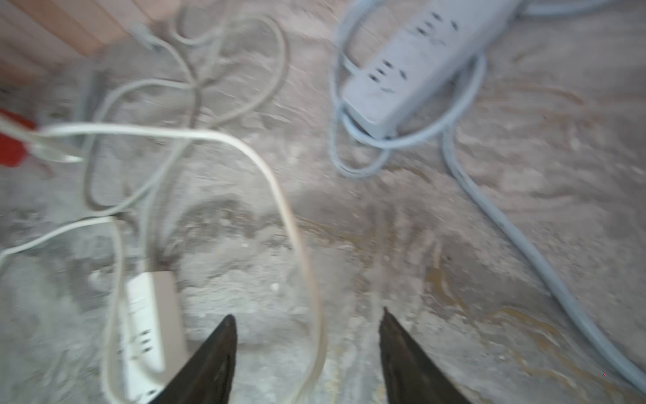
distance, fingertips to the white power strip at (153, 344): 0.173 m
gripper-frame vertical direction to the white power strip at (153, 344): down
